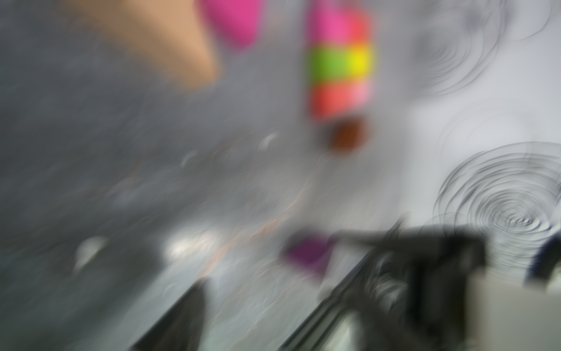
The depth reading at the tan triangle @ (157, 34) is seven centimetres.
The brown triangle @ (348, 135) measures four centimetres across.
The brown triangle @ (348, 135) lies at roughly twenty-two centimetres from the camera.
